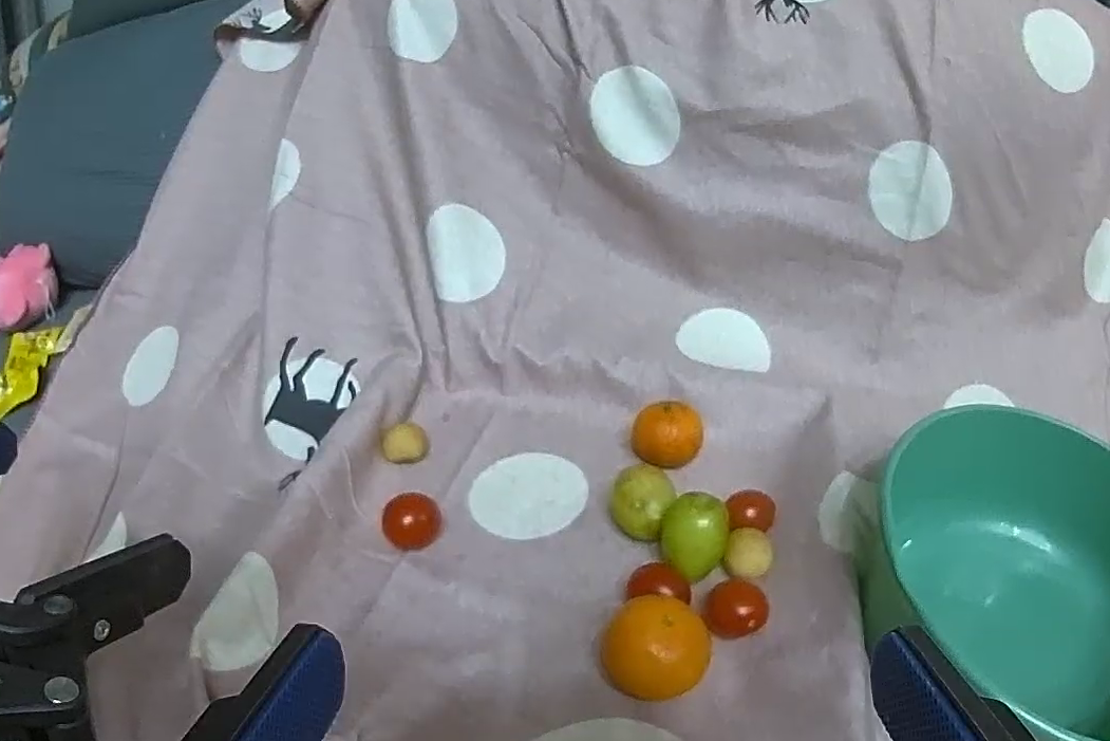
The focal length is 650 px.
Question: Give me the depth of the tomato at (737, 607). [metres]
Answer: 0.283 m

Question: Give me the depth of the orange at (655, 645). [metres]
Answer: 0.252 m

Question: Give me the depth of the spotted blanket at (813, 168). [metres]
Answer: 0.399 m

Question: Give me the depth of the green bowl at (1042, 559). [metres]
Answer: 0.315 m

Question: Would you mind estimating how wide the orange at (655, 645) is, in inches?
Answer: 1.8 in

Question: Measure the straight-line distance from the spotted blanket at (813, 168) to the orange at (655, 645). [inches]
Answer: 12.9 in

